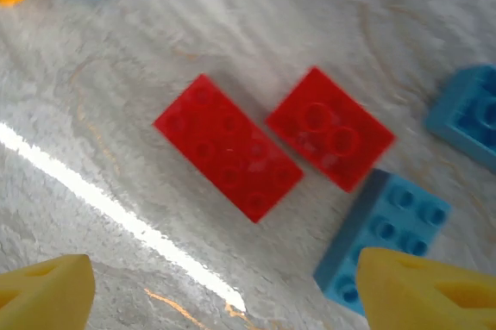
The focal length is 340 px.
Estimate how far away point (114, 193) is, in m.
0.165
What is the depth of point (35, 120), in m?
0.162
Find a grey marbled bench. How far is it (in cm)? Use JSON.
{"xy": [358, 9], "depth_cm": 16.1}
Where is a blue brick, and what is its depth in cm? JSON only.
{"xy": [384, 237], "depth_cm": 14.8}
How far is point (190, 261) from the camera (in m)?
0.168
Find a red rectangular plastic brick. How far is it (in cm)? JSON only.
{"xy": [229, 158], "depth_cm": 14.6}
